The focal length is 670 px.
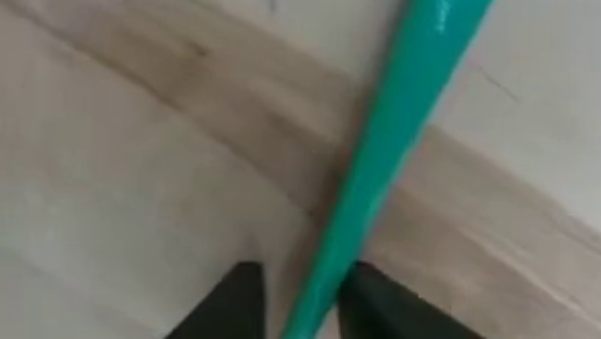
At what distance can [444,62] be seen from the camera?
0.236ft

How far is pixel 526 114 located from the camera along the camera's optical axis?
0.239 ft

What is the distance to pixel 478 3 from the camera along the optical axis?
2.74 inches

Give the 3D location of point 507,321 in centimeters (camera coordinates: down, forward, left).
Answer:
(2.0, 8.8, -2.7)

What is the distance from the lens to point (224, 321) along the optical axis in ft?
0.233

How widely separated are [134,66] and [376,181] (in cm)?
3.0

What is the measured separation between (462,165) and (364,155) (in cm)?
1.1

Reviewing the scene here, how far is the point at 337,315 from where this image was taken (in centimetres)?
8.7

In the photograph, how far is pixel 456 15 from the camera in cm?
7.0

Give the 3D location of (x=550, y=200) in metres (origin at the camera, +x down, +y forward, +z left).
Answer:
(0.004, 0.079, -0.029)

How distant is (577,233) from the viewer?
0.082m

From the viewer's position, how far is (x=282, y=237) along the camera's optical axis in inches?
3.12

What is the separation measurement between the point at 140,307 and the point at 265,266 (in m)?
0.016

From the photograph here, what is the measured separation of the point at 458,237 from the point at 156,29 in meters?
0.042

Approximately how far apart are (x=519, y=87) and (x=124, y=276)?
4.9 centimetres

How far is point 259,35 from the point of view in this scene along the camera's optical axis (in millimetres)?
68

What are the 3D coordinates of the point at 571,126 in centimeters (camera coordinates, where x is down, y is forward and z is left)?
(-0.5, 7.4, -2.9)
